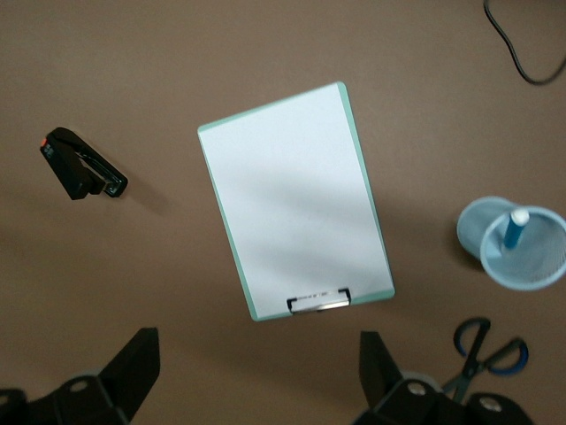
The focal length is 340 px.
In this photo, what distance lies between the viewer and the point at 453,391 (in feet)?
1.621

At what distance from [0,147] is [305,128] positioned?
52.6cm

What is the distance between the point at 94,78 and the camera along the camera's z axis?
1.729ft

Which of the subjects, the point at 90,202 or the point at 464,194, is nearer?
the point at 464,194

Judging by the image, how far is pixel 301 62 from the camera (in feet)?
1.525

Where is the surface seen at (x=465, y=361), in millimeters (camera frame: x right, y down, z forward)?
(258, 211, 485)

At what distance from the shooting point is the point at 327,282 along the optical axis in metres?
0.504

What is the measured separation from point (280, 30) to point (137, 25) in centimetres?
21.7

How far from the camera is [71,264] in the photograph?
592 mm

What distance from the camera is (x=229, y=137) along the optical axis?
1.639ft

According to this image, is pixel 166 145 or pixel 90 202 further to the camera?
pixel 90 202

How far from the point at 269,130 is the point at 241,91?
0.068 meters

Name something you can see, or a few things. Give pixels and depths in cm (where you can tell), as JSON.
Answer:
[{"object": "white clipboard", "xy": [297, 199], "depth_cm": 49.4}, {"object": "scissors", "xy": [472, 354], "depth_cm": 47.8}, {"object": "black stapler", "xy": [85, 166]}, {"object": "blue marker", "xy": [514, 227], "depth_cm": 35.6}, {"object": "blue mesh cup", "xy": [523, 243]}]

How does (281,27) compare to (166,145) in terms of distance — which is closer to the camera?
(281,27)

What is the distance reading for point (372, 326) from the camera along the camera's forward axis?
0.505 meters

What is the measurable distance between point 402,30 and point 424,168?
17.9 cm

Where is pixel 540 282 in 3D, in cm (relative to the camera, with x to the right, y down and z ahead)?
(27.6, 7.3, 36.5)

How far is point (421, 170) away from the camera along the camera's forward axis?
18.02 inches
